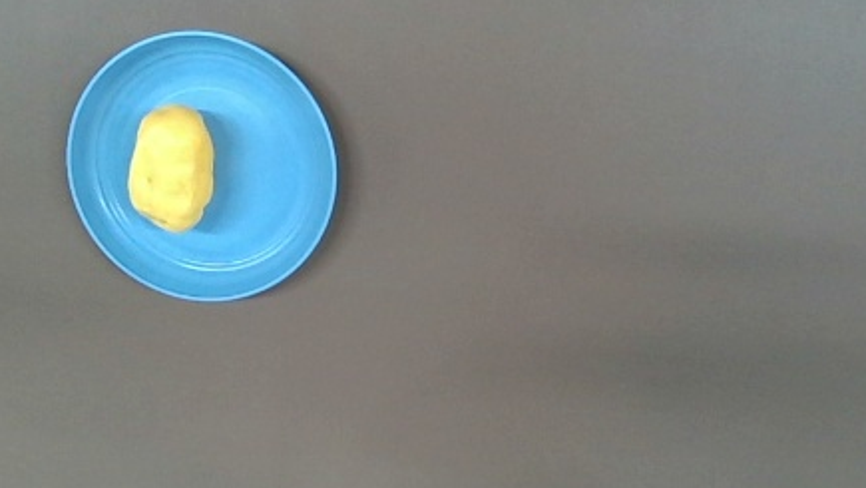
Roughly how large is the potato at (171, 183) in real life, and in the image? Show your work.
Physical span: about 8.6 cm
Opposite edges: (171, 106), (171, 230)
Span in pixels = 230 - 106 = 124 px
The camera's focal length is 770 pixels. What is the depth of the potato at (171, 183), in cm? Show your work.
Depth = focal length * physical span / span in pixels = 770 * 8.6 / 124 = 53.4 cm
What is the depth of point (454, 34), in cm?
54.8
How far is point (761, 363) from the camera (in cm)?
60.4
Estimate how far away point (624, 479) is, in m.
0.638
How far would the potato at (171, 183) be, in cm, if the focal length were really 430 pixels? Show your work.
Depth = focal length * physical span / span in pixels = 430 * 8.6 / 124 = 29.8 cm
